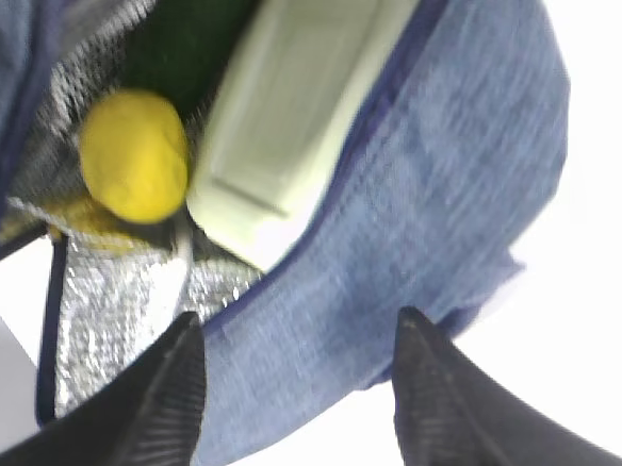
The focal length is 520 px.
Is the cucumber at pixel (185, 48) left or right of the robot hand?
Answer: Confirmed: left.
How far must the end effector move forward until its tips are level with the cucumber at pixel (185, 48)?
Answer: 0.158 metres more.
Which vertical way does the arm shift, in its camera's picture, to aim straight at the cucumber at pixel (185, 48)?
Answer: Up, in its own frame.
